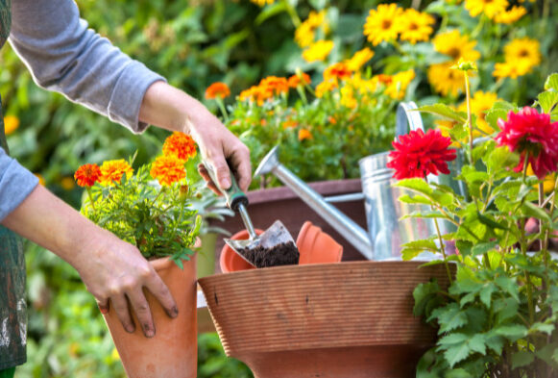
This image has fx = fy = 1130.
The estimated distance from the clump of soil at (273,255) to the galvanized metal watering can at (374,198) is 0.4 m.
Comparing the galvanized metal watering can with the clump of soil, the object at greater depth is the galvanized metal watering can.
